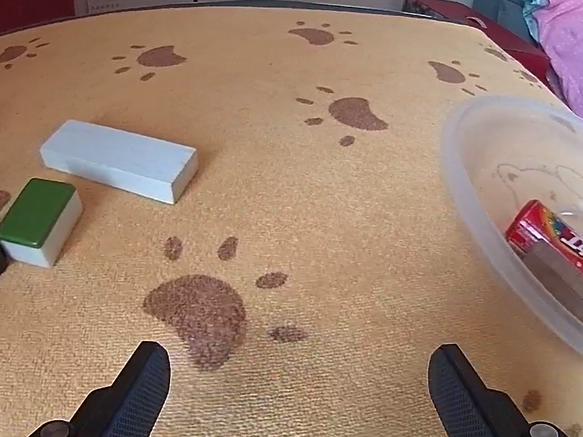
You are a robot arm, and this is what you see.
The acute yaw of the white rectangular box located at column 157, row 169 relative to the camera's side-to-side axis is 16 degrees.
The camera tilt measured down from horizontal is 47 degrees.
